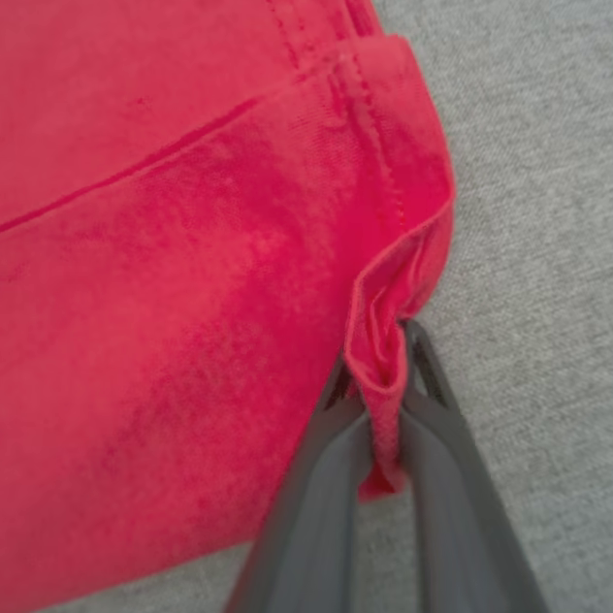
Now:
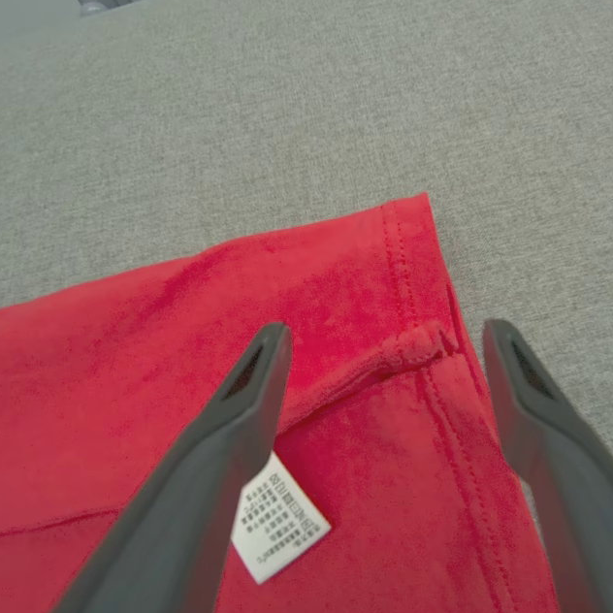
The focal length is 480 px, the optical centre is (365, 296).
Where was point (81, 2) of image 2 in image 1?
out of view
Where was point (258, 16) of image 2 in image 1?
out of view
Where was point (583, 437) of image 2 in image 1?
on the gripper
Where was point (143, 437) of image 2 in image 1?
out of view
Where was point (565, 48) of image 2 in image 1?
out of view
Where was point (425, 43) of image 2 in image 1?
out of view
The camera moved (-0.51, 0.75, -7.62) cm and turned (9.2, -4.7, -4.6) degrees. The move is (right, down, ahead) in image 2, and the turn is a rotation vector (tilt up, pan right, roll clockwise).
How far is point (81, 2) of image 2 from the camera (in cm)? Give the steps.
Match in image 1: out of view, so can't triangulate
Depth by eye ≈ 55.4 cm
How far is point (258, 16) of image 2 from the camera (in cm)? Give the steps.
Match in image 1: out of view, so can't triangulate
Depth by eye ≈ 27.2 cm
